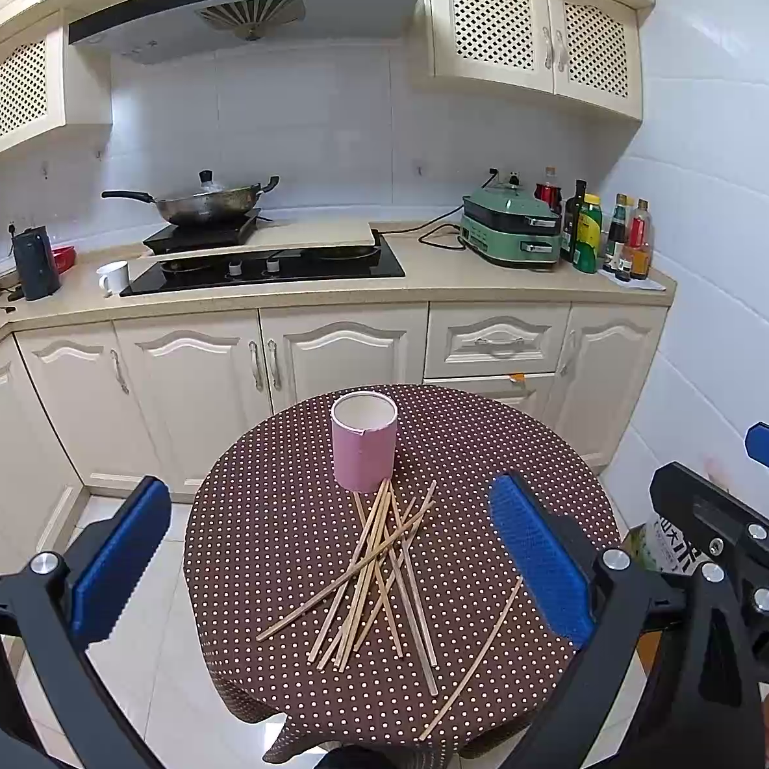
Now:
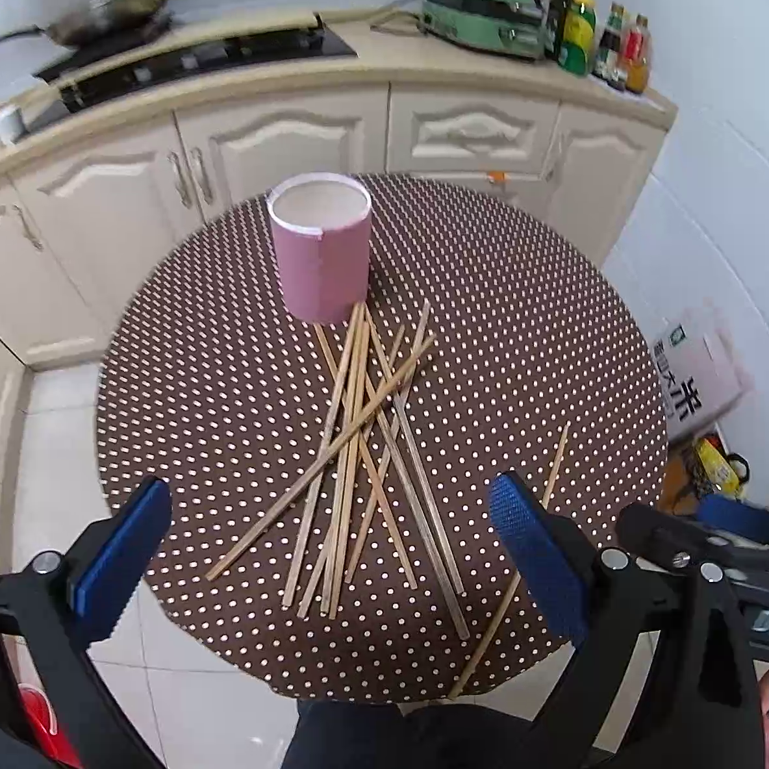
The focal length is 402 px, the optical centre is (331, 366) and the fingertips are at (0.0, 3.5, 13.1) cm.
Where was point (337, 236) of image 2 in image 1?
[374, 435]
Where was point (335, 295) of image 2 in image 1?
[369, 474]
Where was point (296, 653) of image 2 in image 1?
[311, 693]
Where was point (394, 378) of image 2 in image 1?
[403, 529]
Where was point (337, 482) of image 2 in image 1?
[356, 590]
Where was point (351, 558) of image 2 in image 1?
[360, 637]
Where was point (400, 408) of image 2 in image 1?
[405, 549]
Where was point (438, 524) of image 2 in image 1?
[422, 621]
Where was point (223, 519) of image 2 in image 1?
[274, 605]
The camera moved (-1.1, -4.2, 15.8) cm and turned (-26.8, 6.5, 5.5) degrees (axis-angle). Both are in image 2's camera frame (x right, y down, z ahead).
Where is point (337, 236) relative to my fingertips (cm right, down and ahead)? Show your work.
Same point in image 1: (374, 435)
Lens distortion: too large to triangulate
Depth ≈ 28.5 cm
Right of the camera ≈ 0.5 cm
Down from the camera ≈ -9.5 cm
From the fingertips = (right, down, depth) - fingertips = (0.5, -9.5, 28.5) - (0.0, 3.5, 13.1) = (0.5, -13.0, 15.4) cm
Between the fingers? no
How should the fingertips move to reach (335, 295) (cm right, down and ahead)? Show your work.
Same point in image 1: (369, 474)
Lens distortion: too large to triangulate
Depth ≈ 33.0 cm
Right of the camera = (x - centre x) · depth / focal length = (335 - 331) · 33.0 / 402 = 0.3 cm
Down from the camera = (y - centre y) · depth / focal length = (295 - 366) · 33.0 / 402 = -5.8 cm
From the fingertips = (right, down, depth) - fingertips = (0.3, -5.8, 33.0) - (0.0, 3.5, 13.1) = (0.3, -9.3, 19.9) cm
Between the fingers? no
